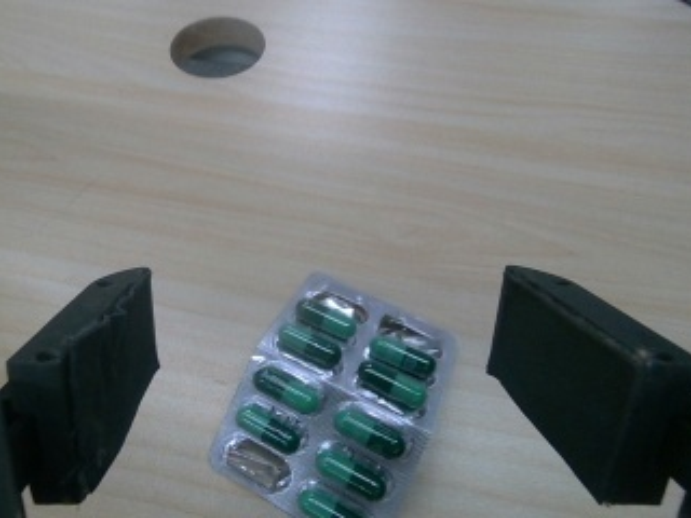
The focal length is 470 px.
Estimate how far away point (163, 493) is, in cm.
14.5
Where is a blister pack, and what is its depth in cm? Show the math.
Position in the image: (327, 428)
Edge pixels: (246, 367), (424, 446)
Size in pixels = √((424 − 246)² + (446 − 367)²) = 195 px
Real size ≈ 5.8 cm
Depth = focal length × real size / size in pixels = 470 × 5.8 / 195 = 14.0 cm
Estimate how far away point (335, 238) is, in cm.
18.7
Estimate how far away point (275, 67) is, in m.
0.236
